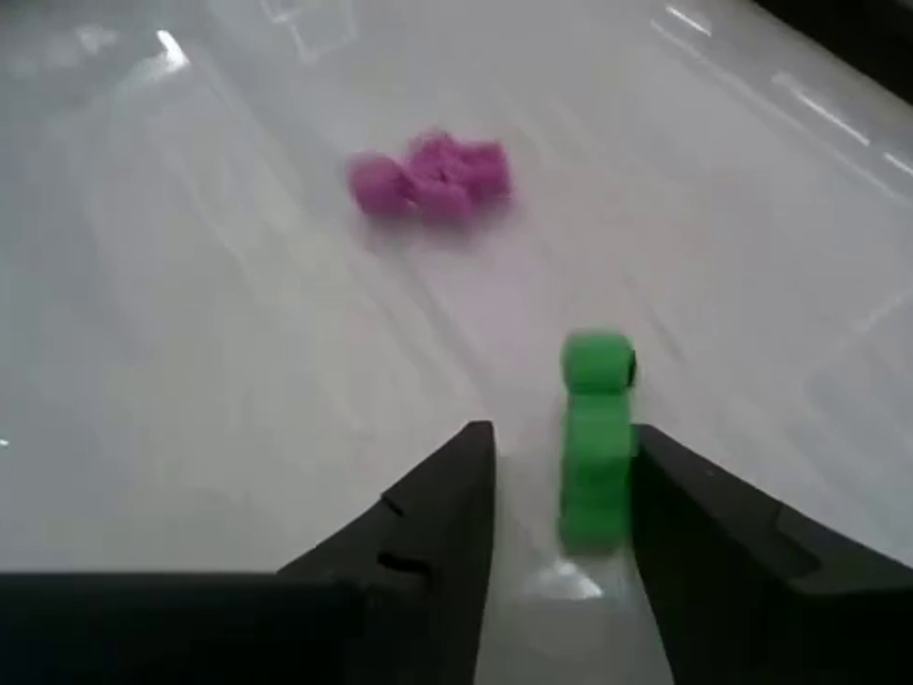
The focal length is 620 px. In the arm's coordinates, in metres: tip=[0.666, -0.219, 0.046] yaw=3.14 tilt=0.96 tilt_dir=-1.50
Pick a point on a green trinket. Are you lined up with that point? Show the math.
Green trinket: pixel (598, 436)
Going straight down, the gripper lands at: (561, 452)
Error right in the image ≈ 0.007 m
Error up in the image ≈ 0.003 m
Image right, in the arm's axes = (cos(yaw), sin(yaw)) = (cos(3.14), sin(3.14)) = (-1.000, 0.002)
Image up, in the arm's axes = (-sin(yaw), cos(yaw)) = (-0.002, -1.000)
Move = error right × image right + error up × image up = 0.007 × (-1.000, 0.002) + 0.003 × (-0.002, -1.000) = (-0.007, -0.003) m
Target = tip + move = (0.666, -0.219) + (-0.007, -0.003) = (0.659, -0.222) m
Distance to move = √((-0.007)² + (-0.003)²) = 0.008 m
Lined up (within 0.02 m)? 0.008 < 0.02, so yes
